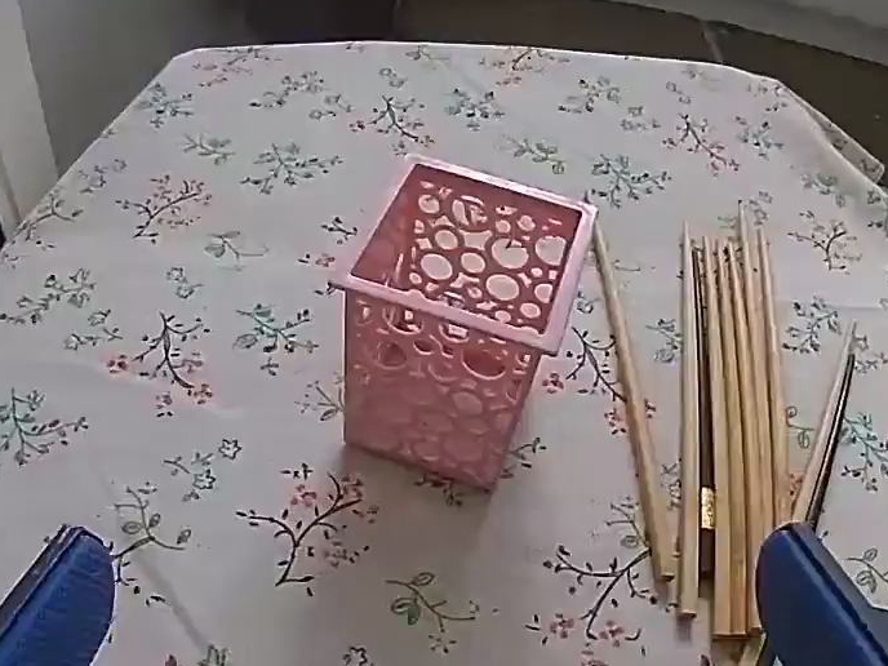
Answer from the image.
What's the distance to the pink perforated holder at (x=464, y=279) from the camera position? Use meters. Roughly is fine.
0.34 m
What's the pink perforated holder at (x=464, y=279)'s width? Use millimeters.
71 mm
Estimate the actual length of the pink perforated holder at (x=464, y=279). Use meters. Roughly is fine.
0.12 m
